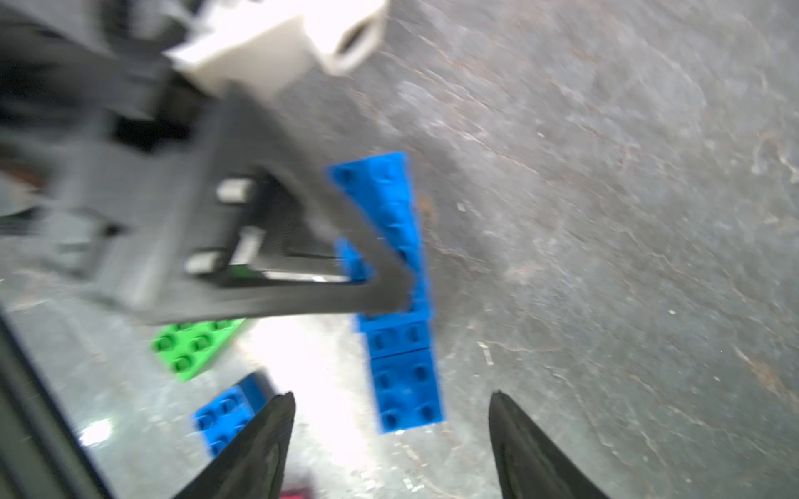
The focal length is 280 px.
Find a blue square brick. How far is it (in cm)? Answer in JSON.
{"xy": [403, 375], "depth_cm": 12.0}
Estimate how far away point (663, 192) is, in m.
0.187
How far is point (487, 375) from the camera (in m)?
0.182
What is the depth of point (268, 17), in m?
0.104
